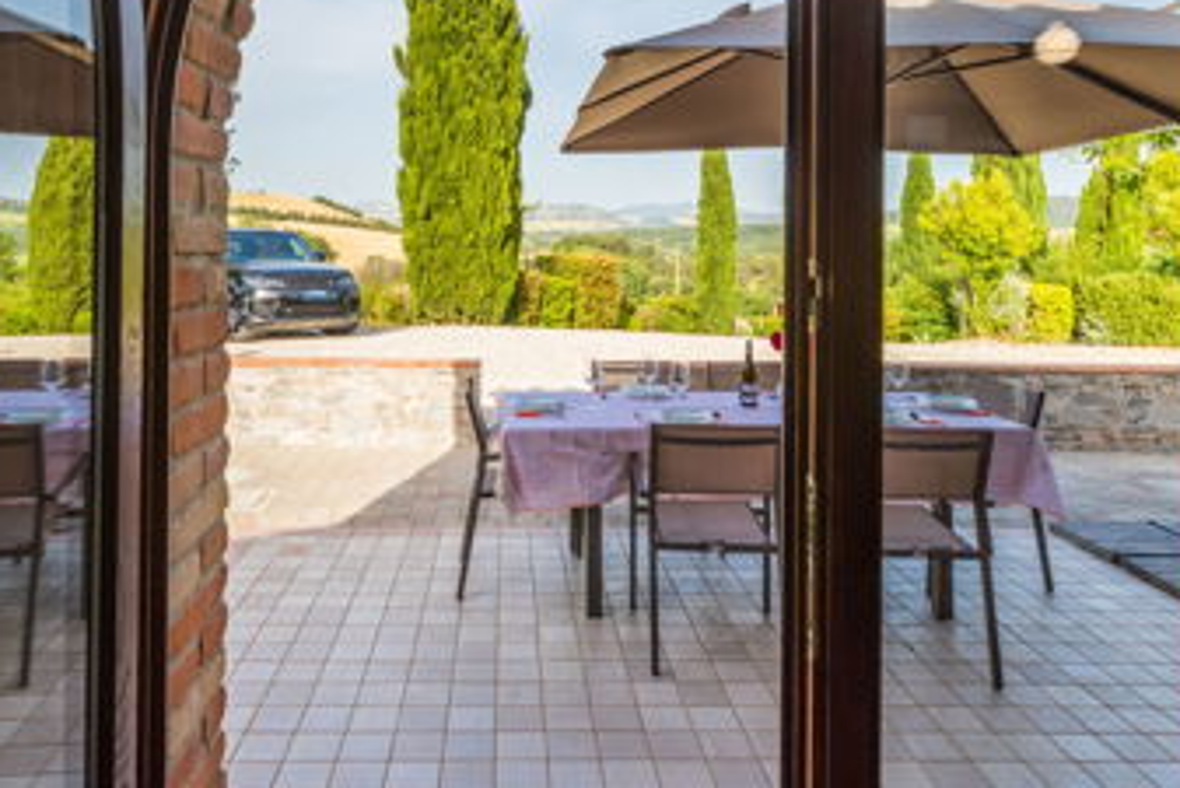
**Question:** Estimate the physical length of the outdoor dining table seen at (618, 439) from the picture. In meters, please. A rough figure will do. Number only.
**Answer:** 2.1

